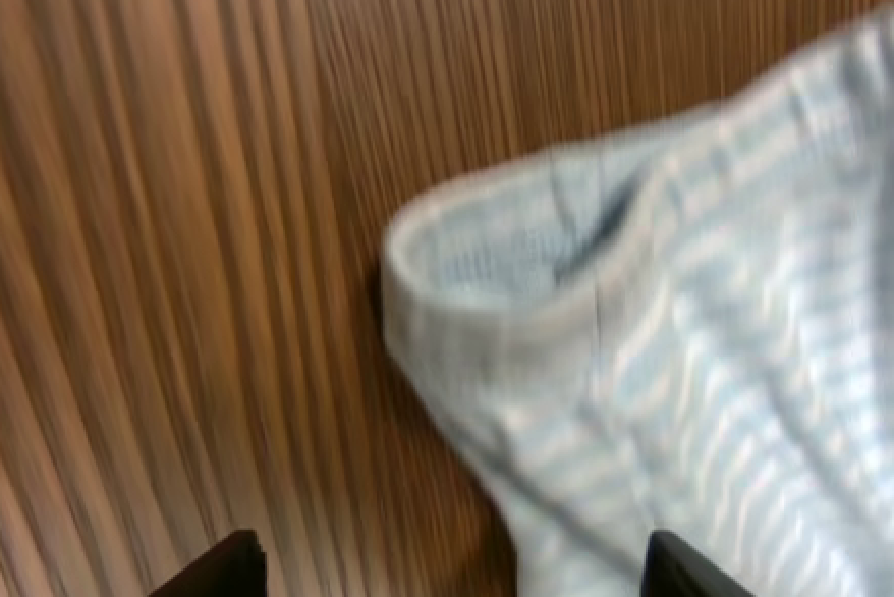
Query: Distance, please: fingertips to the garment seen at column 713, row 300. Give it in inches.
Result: Estimated at 3.9 in.
